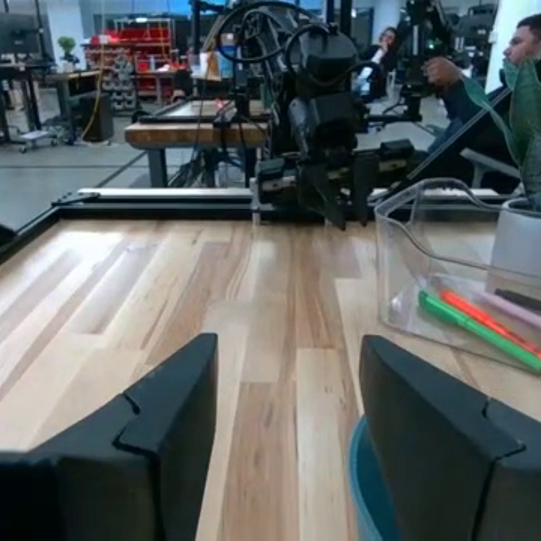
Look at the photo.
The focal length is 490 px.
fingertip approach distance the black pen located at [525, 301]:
324 mm
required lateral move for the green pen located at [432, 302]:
Right
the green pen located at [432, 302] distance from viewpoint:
462 mm
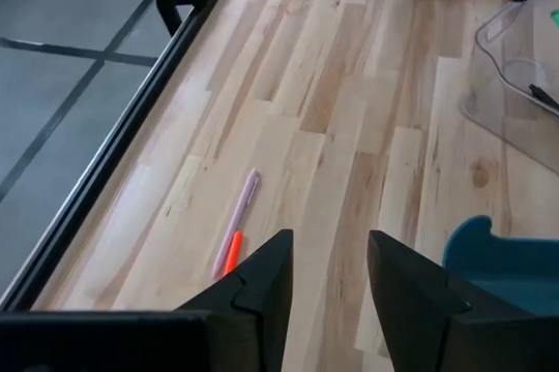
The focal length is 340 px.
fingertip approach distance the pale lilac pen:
312 mm
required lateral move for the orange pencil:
Left
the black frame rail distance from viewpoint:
373 mm
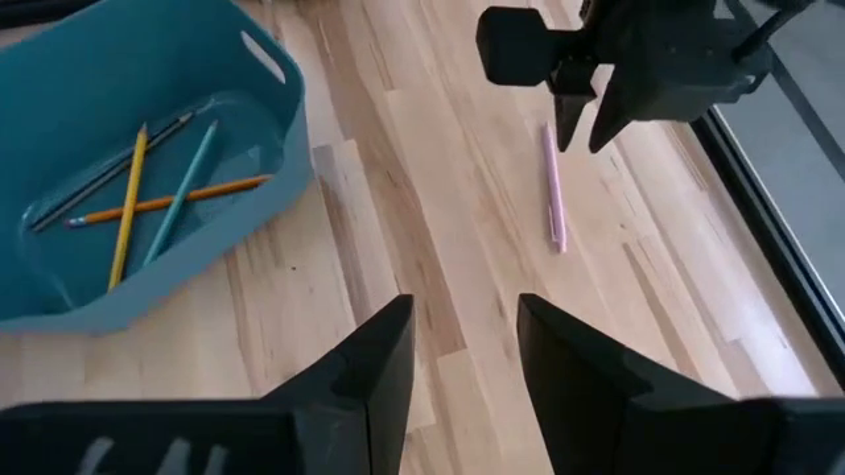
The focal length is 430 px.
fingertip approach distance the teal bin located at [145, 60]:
291 mm
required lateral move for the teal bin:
Left
